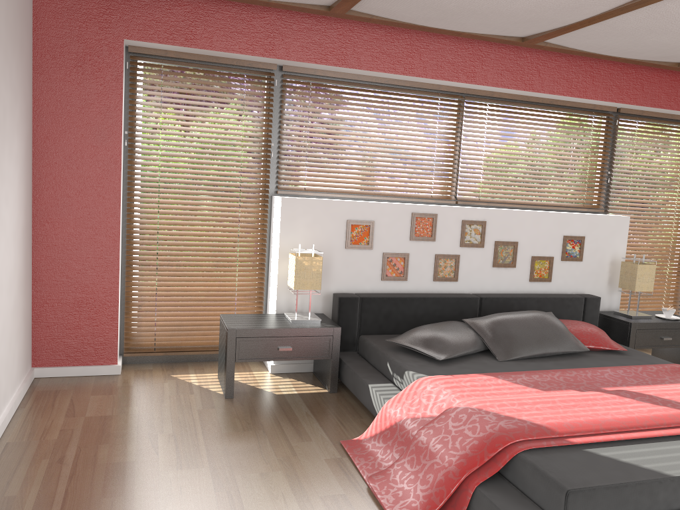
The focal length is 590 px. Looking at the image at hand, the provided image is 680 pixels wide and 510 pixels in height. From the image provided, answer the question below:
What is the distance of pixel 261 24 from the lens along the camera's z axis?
12.5 ft

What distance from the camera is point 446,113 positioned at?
14.8ft

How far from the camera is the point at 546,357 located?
3690 millimetres

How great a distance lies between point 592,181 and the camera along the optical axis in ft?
16.3

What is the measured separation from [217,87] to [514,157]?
238 centimetres

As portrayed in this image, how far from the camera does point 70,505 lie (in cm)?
228

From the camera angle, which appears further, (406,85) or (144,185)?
(406,85)

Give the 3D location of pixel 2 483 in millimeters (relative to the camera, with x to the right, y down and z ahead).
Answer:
(-1379, 934, 2410)

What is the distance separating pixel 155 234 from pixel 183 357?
89cm

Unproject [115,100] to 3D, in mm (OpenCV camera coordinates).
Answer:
(-1377, -946, 3607)

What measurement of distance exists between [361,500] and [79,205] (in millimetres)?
2448

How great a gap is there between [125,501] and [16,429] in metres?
0.95

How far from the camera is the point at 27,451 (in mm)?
2691

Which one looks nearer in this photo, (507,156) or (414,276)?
(414,276)

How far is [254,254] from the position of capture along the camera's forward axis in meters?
4.19

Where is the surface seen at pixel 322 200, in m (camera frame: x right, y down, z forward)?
(-0.12, -0.37, 3.99)

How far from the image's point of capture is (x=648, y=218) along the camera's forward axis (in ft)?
17.1

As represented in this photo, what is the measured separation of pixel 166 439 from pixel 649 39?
368 cm

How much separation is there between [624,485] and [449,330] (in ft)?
5.43

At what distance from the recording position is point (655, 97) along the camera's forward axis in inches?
191

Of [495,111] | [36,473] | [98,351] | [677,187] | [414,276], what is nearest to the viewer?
[36,473]

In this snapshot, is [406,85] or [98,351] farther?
[406,85]

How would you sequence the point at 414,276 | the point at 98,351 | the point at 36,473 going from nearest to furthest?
the point at 36,473 → the point at 98,351 → the point at 414,276
